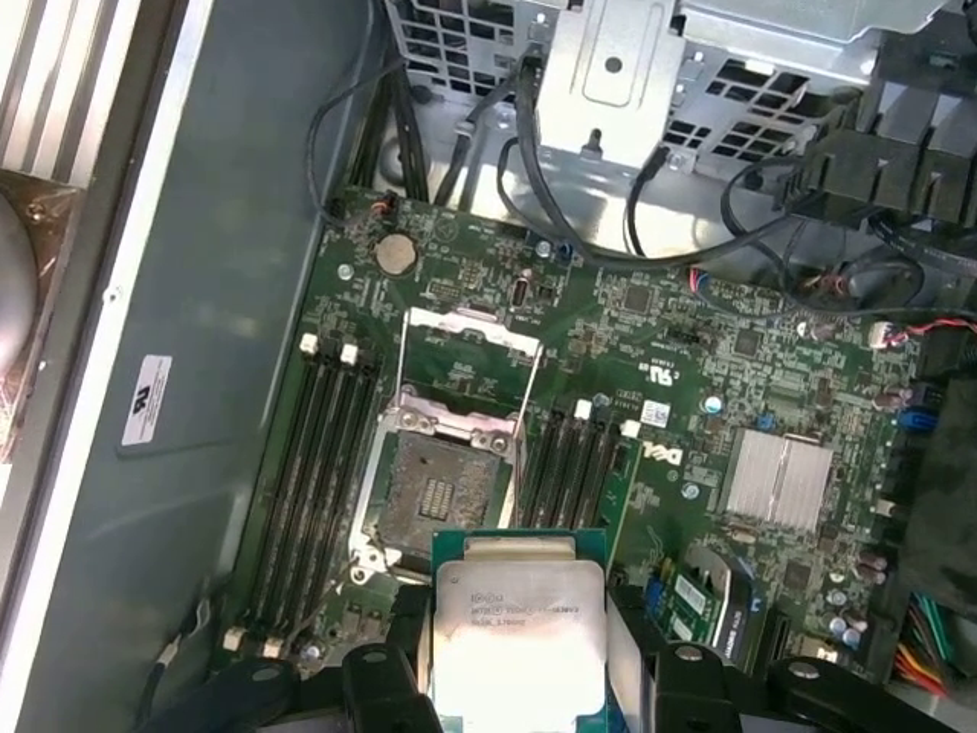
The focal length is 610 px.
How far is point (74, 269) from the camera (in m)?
0.158
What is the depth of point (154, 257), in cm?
16.7
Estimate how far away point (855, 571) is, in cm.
29.5
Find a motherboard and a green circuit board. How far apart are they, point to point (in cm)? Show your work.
Motherboard: pixel (480, 381), depth ≈ 30.4 cm
Green circuit board: pixel (683, 374), depth ≈ 30.2 cm
Offset across the image ≈ 10.1 cm
Depth offset = 30.4 - 30.2 = 0.2 cm
Straight-line distance = √(offset across the image² + depth offset²) = √(10.1² + 0.2²) = 10.1 cm
